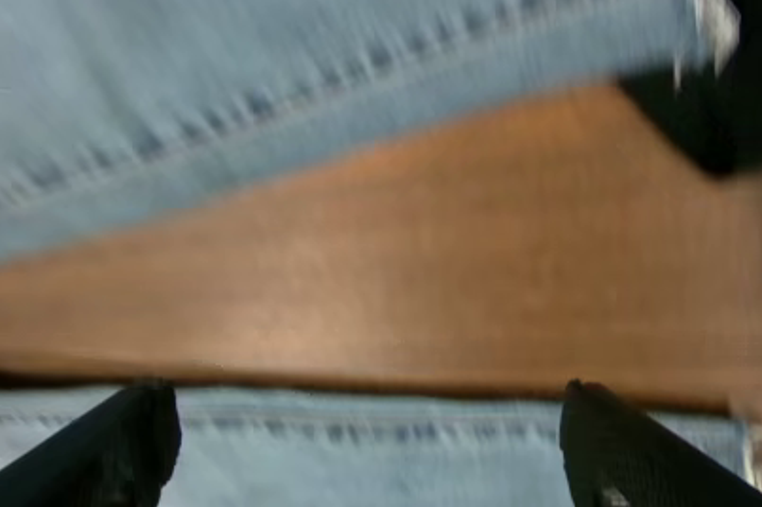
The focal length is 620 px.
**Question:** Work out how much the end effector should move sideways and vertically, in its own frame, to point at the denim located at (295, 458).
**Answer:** left 0.033 m, then down 0.154 m

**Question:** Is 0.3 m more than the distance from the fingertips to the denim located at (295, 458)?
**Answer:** yes

